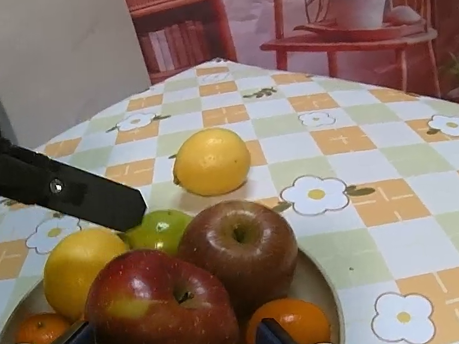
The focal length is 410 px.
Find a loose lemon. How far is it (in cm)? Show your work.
Position in the image: (211, 161)
Edge pixels: (174, 161), (251, 161)
Size in pixels = 251 - 174 = 77 px
True size ≈ 6.1 cm
Distance from the camera = focal length * true size / size in pixels = 410 * 6.1 / 77 = 32.5 cm
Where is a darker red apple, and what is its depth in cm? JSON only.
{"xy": [241, 248], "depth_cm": 19.6}
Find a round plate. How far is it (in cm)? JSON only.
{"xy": [328, 287], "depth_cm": 19.7}
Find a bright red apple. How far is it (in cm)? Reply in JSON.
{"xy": [161, 319], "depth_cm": 12.4}
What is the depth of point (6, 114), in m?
1.295
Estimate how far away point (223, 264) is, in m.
0.195
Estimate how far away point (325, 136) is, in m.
0.381
